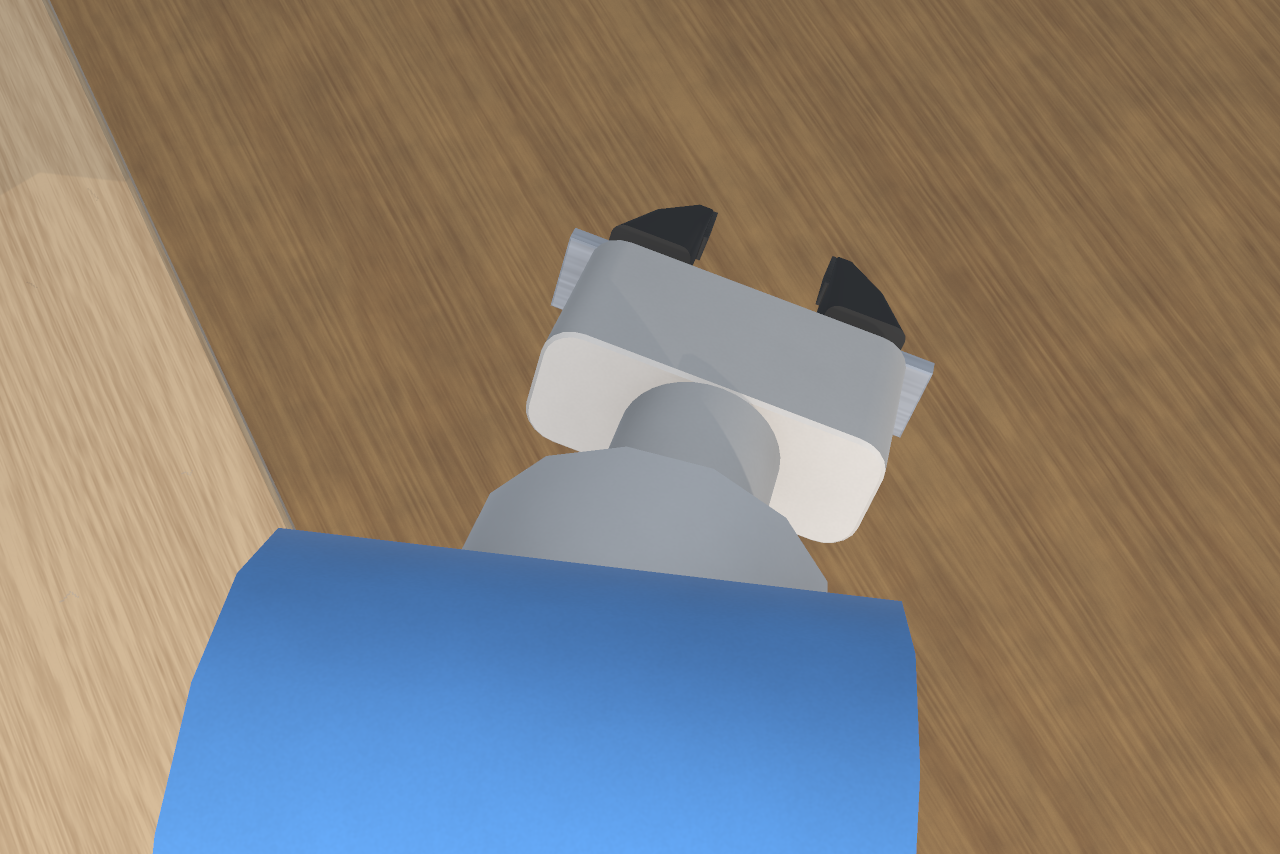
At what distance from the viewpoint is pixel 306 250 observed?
150.4cm

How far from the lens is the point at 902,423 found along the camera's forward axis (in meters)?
0.42

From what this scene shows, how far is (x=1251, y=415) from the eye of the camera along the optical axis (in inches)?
56.75

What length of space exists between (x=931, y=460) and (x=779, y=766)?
1206mm

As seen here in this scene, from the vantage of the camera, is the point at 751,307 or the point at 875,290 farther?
the point at 875,290

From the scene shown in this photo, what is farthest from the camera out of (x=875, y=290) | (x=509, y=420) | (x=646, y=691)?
(x=509, y=420)

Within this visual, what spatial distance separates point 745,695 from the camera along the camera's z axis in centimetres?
24.9

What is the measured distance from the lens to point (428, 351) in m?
1.46

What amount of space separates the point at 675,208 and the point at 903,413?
0.287 feet

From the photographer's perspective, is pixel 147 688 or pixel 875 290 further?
pixel 147 688

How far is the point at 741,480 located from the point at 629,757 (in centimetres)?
11.9

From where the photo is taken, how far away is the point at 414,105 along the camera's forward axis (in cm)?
157.4

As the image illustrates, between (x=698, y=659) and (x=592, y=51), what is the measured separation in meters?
1.42

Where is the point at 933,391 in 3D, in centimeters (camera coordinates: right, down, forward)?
(27.7, -3.4, 144.9)

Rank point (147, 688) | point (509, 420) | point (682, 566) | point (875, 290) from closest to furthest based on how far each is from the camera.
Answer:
1. point (682, 566)
2. point (875, 290)
3. point (147, 688)
4. point (509, 420)

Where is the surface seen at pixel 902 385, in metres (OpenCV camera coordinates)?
(0.071, -0.011, 0.413)

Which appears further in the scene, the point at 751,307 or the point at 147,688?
the point at 147,688

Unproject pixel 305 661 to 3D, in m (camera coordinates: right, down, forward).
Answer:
(-0.054, 0.038, 0.249)

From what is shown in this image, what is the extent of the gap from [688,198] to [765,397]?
1.18 meters

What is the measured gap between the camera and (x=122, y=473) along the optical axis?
0.56 metres

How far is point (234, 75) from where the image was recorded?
5.208 ft

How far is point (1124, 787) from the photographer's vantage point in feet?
4.27

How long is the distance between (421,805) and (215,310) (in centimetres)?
130.6
